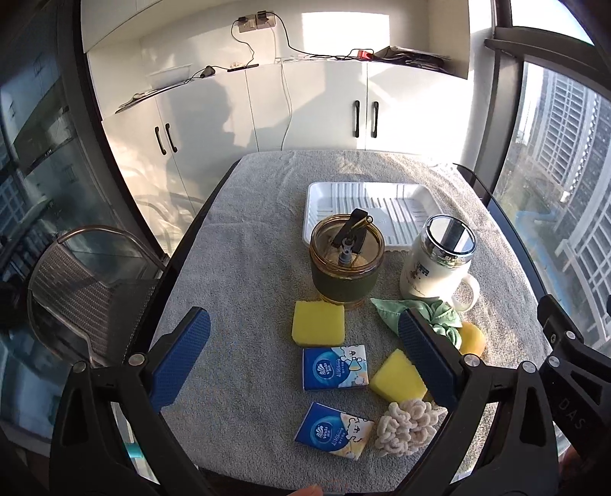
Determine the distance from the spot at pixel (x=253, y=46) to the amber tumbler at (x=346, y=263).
112.1 centimetres
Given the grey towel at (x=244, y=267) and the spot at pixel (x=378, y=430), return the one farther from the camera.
the grey towel at (x=244, y=267)
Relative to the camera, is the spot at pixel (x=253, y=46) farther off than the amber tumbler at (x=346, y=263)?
yes
